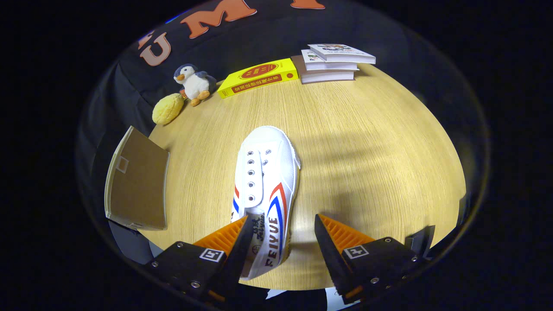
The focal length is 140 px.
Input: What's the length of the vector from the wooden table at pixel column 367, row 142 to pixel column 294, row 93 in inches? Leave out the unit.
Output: 8.9
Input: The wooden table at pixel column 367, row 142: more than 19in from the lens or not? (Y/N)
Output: N
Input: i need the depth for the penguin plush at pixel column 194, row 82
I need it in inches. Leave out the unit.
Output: 15.4
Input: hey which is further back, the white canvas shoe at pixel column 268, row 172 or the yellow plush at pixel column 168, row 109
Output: yellow plush
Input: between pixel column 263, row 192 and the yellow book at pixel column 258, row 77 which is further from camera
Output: yellow book at pixel column 258, row 77
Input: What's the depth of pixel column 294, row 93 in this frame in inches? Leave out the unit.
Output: 12.6
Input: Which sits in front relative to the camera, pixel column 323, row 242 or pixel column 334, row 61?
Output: pixel column 323, row 242
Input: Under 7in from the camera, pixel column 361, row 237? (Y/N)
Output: Y
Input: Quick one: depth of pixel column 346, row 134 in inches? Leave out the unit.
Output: 8.8
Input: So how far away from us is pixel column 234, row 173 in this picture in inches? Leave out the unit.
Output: 9.3
